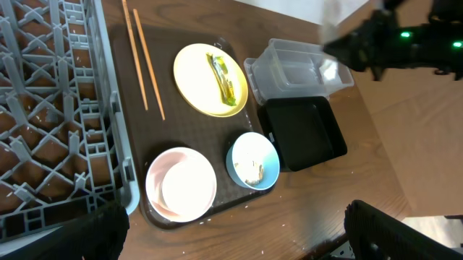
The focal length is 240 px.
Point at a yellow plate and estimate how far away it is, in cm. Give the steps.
Pixel: (193, 73)
Endpoints: (180, 51), (239, 110)
Apparent size = √((239 - 180)² + (110 - 51)²) = 83 px
Real size ≈ 18.2 cm
Distance from the camera = focal length · real size / apparent size = 240 · 18.2 / 83 = 52.6 cm
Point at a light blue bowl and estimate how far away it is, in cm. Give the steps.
Pixel: (253, 144)
Endpoints: (252, 132), (252, 188)
Apparent size = 188 - 132 = 56 px
Real size ≈ 11.8 cm
Distance from the camera = focal length · real size / apparent size = 240 · 11.8 / 56 = 50.6 cm
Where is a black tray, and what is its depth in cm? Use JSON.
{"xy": [193, 130], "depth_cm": 47.5}
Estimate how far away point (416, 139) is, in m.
0.823
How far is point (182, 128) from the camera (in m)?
0.463
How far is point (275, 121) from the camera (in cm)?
61.1
